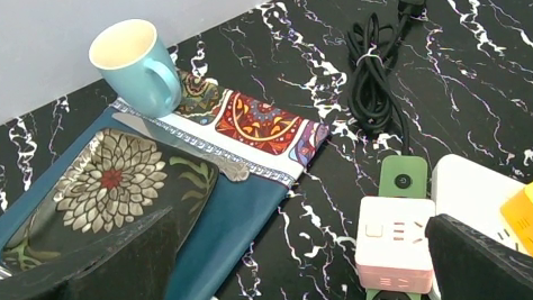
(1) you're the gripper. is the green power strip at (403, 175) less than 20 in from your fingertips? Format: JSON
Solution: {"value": true}
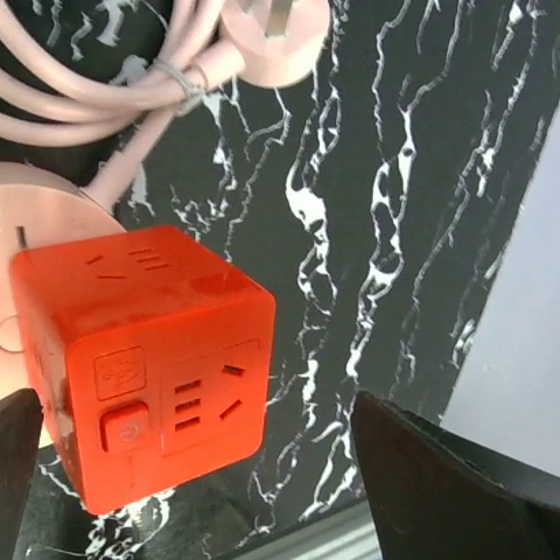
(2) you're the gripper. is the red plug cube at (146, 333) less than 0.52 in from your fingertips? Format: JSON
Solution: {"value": false}
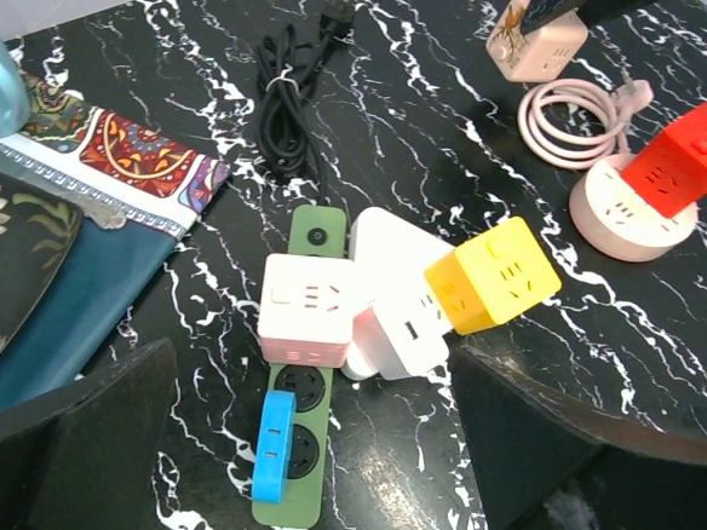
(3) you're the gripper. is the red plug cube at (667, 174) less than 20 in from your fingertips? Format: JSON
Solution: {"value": true}
